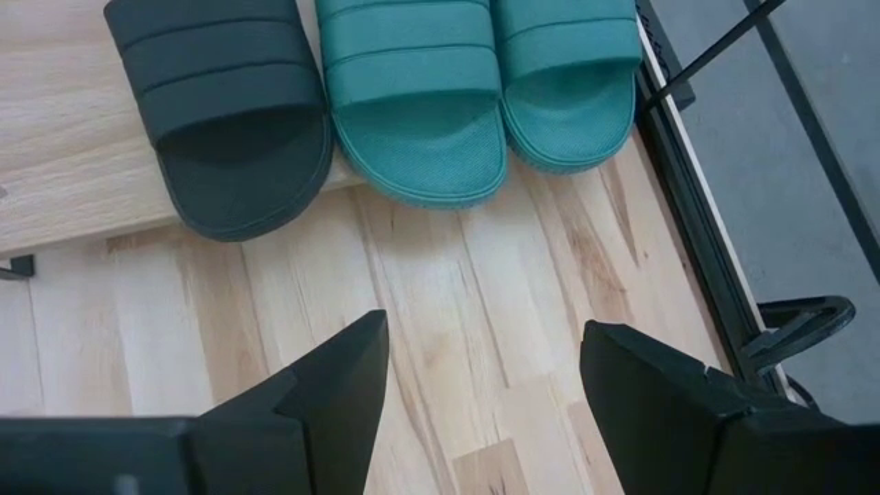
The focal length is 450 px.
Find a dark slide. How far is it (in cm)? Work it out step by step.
Pixel: (227, 88)
Edges: (148, 131), (317, 70)
Size in the image = sqrt((317 - 148)^2 + (131 - 70)^2) = 180 px
Actual size ≈ 9.1 cm
Depth = focal length * actual size / size in the image = 450 * 9.1 / 180 = 22.8 cm
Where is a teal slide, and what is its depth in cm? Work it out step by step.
Pixel: (410, 61)
Edges: (331, 108), (500, 95)
Size in the image = sqrt((500 - 331)^2 + (108 - 95)^2) = 169 px
Actual size ≈ 9.7 cm
Depth = focal length * actual size / size in the image = 450 * 9.7 / 169 = 25.8 cm
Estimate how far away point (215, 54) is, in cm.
21.9
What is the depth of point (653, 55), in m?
0.387
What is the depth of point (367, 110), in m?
0.250
